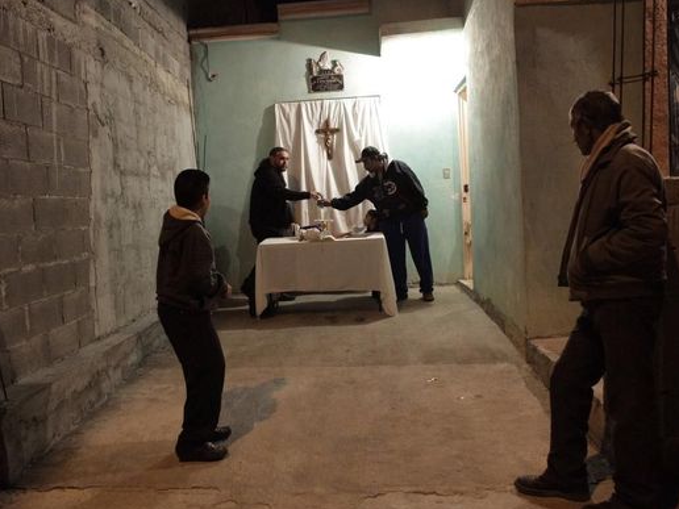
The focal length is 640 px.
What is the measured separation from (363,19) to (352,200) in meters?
2.62

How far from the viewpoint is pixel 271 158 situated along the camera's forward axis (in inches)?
299

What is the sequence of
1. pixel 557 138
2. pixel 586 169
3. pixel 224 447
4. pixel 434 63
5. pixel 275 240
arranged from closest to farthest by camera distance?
pixel 586 169 → pixel 224 447 → pixel 557 138 → pixel 275 240 → pixel 434 63

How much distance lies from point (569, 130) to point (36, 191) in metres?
3.82

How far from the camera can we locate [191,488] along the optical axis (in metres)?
3.14

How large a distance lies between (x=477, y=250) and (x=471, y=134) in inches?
51.0

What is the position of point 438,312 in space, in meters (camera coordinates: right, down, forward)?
(1.07, 0.63, 6.93)

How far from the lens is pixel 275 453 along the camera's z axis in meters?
3.55

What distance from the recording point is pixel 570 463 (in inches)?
114

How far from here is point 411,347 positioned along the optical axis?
5577 millimetres

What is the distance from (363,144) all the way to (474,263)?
7.46 feet

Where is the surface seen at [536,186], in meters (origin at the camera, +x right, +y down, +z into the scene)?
(1.49, -0.52, 4.87)

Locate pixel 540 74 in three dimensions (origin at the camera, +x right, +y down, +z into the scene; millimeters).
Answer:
(1490, -1340, 4790)

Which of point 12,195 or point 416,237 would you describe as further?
point 416,237

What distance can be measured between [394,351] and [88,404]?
2.48 metres

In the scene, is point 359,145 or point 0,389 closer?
point 0,389

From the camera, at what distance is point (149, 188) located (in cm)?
647

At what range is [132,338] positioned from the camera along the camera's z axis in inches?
205

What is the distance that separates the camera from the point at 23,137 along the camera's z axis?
157 inches

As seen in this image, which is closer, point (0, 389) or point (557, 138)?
point (0, 389)

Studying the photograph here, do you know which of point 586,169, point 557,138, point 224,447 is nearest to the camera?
point 586,169

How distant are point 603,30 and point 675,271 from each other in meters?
2.46

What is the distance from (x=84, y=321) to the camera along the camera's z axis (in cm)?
472
